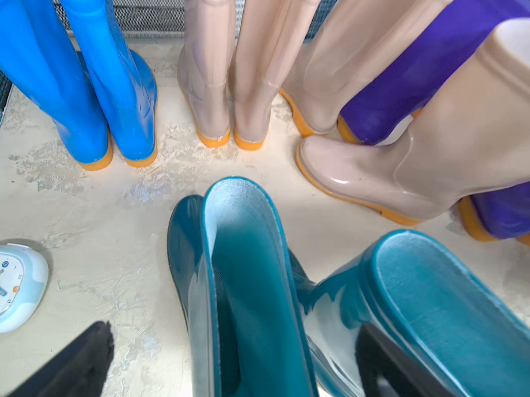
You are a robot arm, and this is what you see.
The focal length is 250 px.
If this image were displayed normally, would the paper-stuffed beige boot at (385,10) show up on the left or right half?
right

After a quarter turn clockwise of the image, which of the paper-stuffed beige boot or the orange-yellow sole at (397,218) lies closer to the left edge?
the orange-yellow sole

